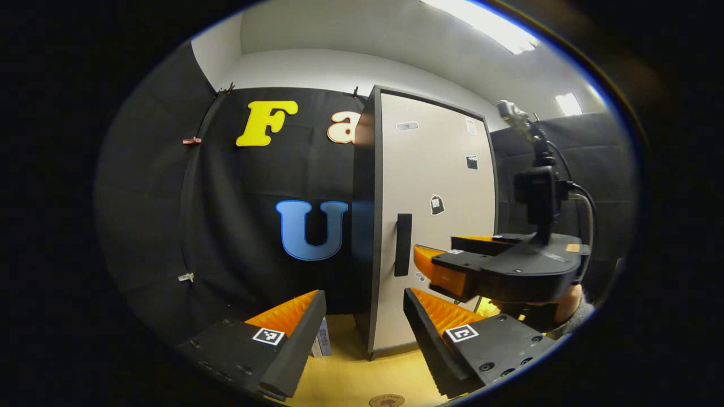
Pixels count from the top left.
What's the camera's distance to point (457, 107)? The camera is 41.1 cm from point (457, 107).
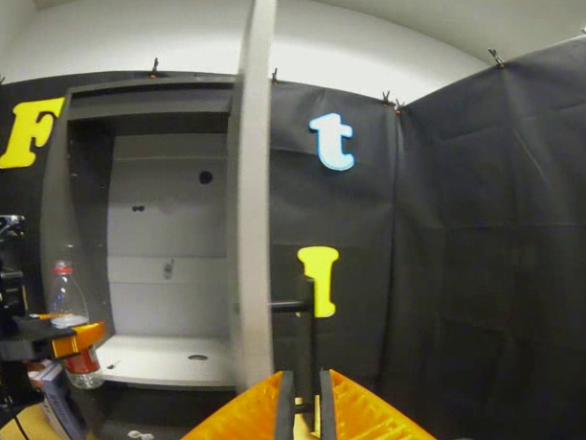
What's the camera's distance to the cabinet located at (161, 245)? The camera is 71.8 cm from the cabinet located at (161, 245).
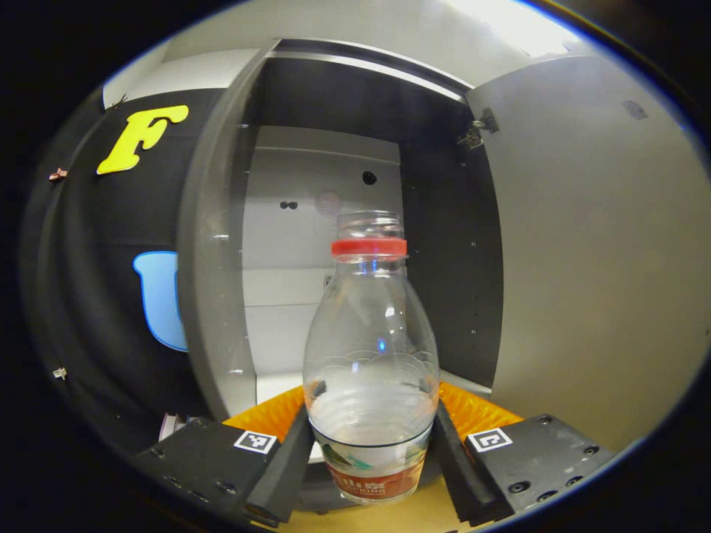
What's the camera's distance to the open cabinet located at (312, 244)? The camera is 46.4 cm from the open cabinet located at (312, 244).
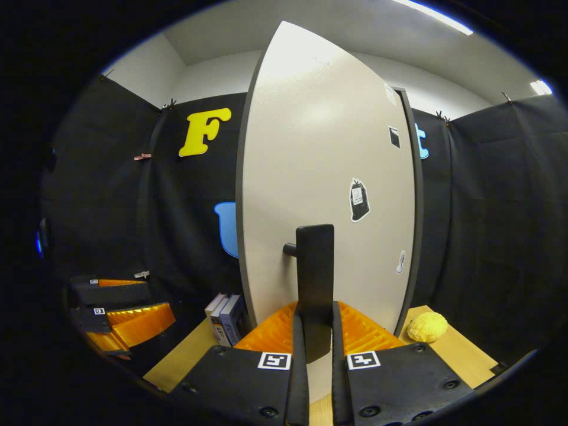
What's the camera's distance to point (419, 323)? The camera is 43.1 cm from point (419, 323).
